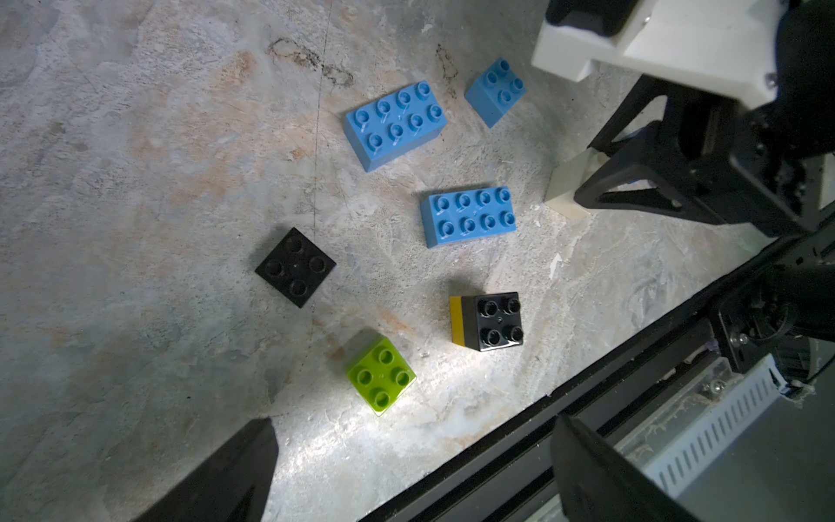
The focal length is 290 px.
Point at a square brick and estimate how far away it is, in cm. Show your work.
Position in the image: (495, 92)
Edges: (479, 76), (511, 108)
Size in the image = sqrt((511 - 479)^2 + (108 - 76)^2) = 45 px
Physical size ≈ 3.3 cm
Depth = focal length * physical size / size in the image = 290 * 3.3 / 45 = 21.3 cm
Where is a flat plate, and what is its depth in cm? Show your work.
Position in the image: (296, 267)
Edges: (273, 248), (318, 287)
Size in the image = sqrt((318 - 273)^2 + (287 - 248)^2) = 60 px
Physical size ≈ 3.2 cm
Depth = focal length * physical size / size in the image = 290 * 3.2 / 60 = 15.5 cm
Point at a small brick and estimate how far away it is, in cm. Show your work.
Position in the image: (381, 376)
Edges: (362, 353), (398, 396)
Size in the image = sqrt((398 - 362)^2 + (396 - 353)^2) = 56 px
Physical size ≈ 3.3 cm
Depth = focal length * physical size / size in the image = 290 * 3.3 / 56 = 17.1 cm
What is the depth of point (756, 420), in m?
0.29
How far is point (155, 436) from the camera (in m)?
0.16
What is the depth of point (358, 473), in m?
0.18
